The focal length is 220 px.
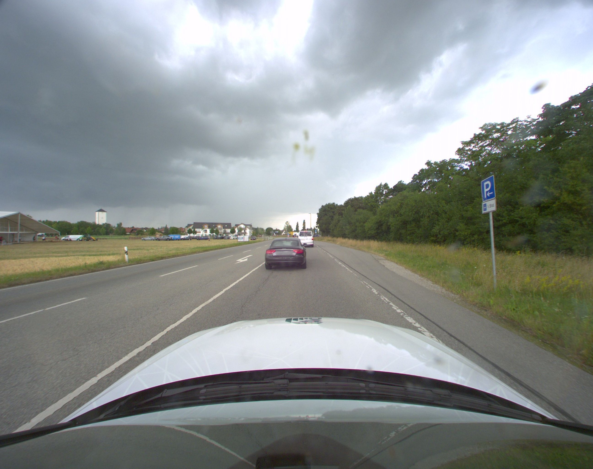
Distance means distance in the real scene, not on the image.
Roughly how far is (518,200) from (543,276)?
10251 millimetres

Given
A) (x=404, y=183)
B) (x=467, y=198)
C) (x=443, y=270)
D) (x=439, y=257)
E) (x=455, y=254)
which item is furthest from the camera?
(x=404, y=183)

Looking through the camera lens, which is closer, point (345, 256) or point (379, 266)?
point (379, 266)

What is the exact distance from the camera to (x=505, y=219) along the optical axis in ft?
44.6

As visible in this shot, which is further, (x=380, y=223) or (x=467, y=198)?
(x=380, y=223)

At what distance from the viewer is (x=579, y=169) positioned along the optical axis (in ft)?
34.1

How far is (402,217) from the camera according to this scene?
25.9 m

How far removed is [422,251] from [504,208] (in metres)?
5.51

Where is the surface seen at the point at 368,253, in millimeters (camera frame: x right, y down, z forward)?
(5838, 1711, 18963)

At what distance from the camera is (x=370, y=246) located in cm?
2273

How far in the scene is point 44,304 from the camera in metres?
5.26

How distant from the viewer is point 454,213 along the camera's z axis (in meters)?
19.0

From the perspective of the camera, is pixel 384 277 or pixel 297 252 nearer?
pixel 384 277

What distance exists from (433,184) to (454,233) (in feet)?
65.4

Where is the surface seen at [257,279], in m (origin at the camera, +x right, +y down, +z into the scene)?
(-1.47, 1.57, 7.59)

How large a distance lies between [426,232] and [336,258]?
13.3 meters

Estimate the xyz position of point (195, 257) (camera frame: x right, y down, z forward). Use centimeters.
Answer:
(-779, 180, 1648)

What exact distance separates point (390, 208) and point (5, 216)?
84.1 meters

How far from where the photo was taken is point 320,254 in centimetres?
1654

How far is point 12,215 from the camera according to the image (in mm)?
53272

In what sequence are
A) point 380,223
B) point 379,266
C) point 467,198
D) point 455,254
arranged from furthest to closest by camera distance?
point 380,223 > point 467,198 > point 455,254 > point 379,266

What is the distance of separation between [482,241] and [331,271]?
42.7 ft

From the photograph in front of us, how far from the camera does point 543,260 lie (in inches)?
322
